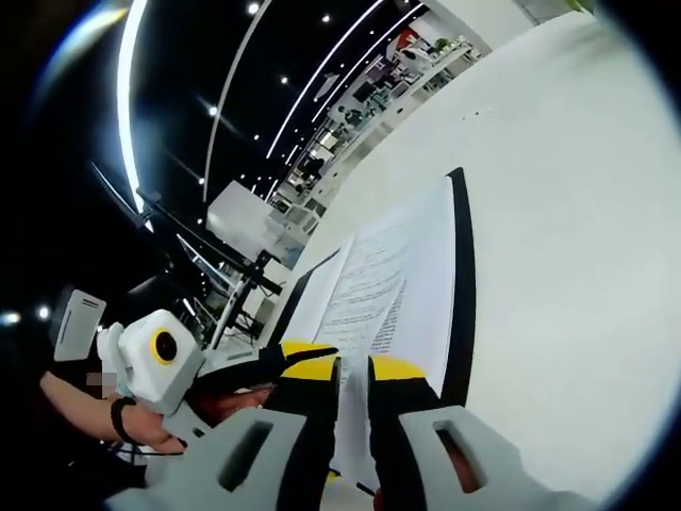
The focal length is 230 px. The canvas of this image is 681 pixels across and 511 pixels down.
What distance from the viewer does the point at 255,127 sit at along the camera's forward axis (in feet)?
12.825

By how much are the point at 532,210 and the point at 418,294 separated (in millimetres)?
113

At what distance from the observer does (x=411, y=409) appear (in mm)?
71

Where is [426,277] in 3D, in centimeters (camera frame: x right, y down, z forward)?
(6.4, 1.4, 17.8)

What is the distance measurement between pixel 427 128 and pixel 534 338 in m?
0.539

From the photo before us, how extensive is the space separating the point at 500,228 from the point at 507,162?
8.7 cm

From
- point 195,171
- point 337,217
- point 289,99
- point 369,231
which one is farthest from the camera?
point 289,99

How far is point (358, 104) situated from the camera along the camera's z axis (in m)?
4.673

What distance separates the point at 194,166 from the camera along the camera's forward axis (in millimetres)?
3032

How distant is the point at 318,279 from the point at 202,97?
3.323 metres

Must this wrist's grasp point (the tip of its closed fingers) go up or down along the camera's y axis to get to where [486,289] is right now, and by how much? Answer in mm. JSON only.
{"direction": "up", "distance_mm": 43}

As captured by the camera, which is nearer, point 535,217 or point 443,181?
point 535,217

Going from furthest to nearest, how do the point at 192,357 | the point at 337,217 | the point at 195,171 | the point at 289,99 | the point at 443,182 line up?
the point at 289,99
the point at 195,171
the point at 337,217
the point at 443,182
the point at 192,357

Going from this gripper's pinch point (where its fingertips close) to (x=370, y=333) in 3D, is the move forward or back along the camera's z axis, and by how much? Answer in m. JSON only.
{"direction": "forward", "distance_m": 0.066}

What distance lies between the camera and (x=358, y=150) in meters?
2.762

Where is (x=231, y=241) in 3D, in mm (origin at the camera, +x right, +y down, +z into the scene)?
(-2553, -418, 4430)

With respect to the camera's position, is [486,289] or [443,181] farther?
[443,181]

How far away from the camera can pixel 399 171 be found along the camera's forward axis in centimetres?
43.1

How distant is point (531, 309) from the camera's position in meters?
0.091

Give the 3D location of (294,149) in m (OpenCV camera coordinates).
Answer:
(-1.434, -2.917, 5.309)

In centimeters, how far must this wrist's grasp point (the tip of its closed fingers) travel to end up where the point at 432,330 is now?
5.5

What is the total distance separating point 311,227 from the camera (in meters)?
3.486

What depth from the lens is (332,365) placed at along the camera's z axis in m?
0.096

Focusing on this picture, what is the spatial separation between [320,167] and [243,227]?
210.8 cm

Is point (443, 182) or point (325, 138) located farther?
point (325, 138)

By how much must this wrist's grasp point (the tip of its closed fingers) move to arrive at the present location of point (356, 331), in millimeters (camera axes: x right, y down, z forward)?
(4, 8, 87)

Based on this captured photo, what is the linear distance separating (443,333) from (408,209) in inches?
7.61
